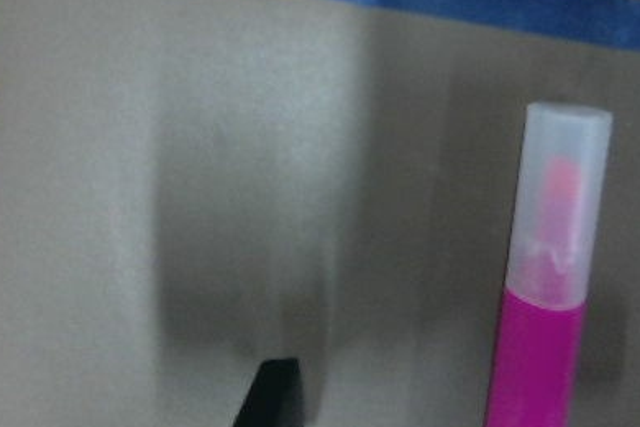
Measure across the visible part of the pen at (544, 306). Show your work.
Physical size ≈ 1.5 cm
Opposite edges: (503, 301), (583, 312)
Apparent size = √((583 − 503)² + (312 − 301)²) = 81 px
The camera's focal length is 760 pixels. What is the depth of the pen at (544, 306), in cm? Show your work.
Depth = focal length × physical size / apparent size = 760 × 1.5 / 81 = 14.1 cm
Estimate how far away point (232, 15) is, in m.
0.14
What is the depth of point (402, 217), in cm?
14.9
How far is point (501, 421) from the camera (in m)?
0.15
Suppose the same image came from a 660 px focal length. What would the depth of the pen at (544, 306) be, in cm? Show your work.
Depth = focal length × physical size / apparent size = 660 × 1.5 / 81 = 12.2 cm
